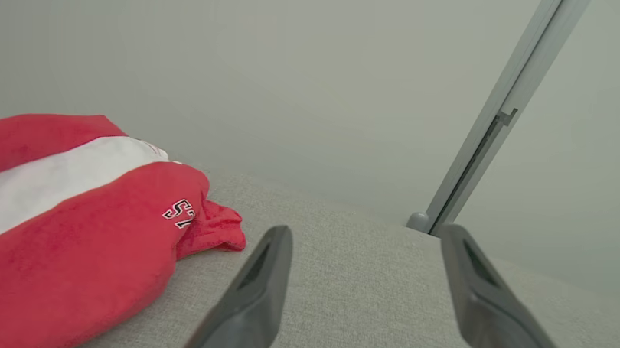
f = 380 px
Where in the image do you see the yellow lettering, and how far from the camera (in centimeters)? yellow lettering not visible
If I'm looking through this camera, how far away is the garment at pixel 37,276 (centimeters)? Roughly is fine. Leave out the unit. 20
